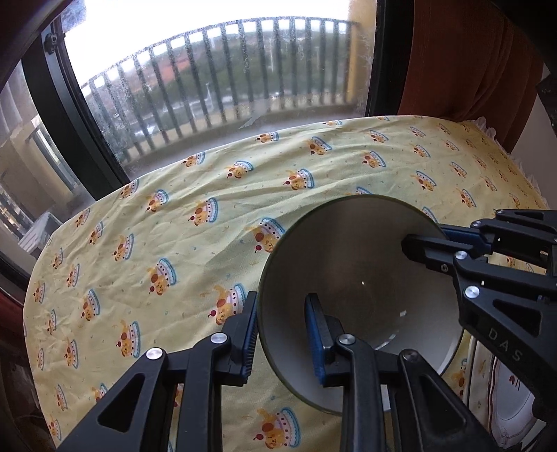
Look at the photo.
**Find the distance between the bowl at (362, 278) and the camera. [centimetres]**
12.5

**The spot at pixel (251, 328) closer than the spot at pixel (345, 283)? Answer yes or no.**
Yes.

**Estimate the real-world distance between the bowl at (362, 278) and the spot at pixel (345, 283). [centimetres]**
1.2

